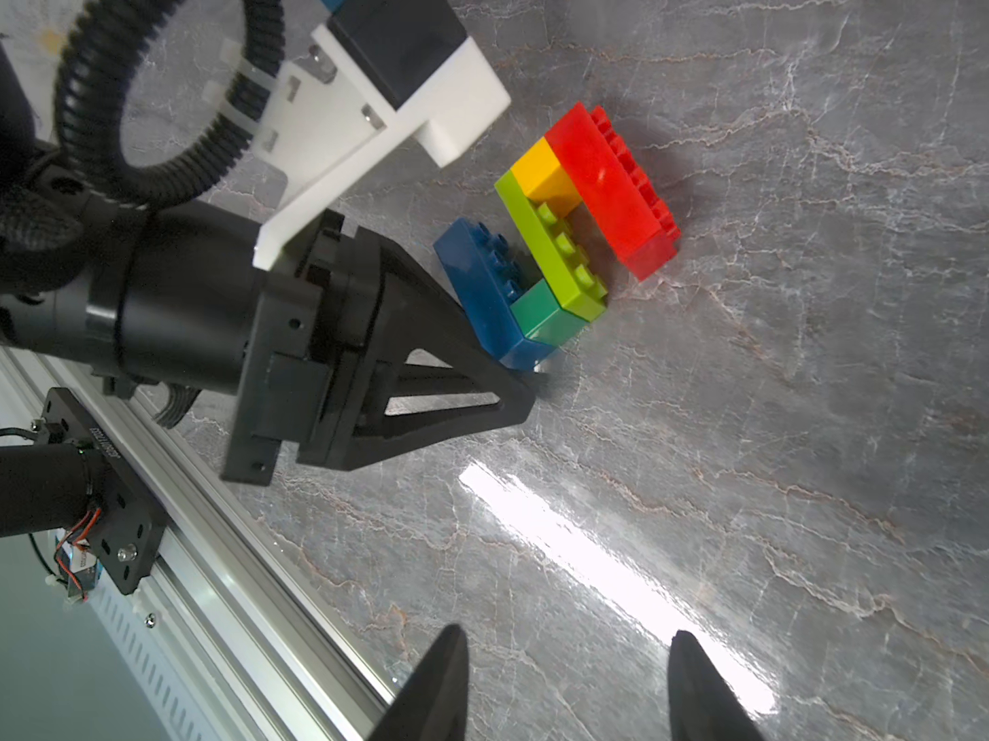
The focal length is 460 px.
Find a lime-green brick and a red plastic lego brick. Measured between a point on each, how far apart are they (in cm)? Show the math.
Lime-green brick: pixel (576, 286), depth ≈ 18.2 cm
Red plastic lego brick: pixel (631, 213), depth ≈ 17.5 cm
Gap in the image plane ≈ 3.2 cm
Depth gap = 18.2 - 17.5 = 0.7 cm
Straight-line distance = sqrt(gap in the image plane^2 + depth gap^2) = sqrt(3.2^2 + 0.7^2) = 3.3 cm
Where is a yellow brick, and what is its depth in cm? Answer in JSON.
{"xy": [545, 182], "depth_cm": 18.6}
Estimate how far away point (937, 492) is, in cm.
15.8
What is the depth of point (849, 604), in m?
0.168
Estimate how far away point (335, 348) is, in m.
0.148
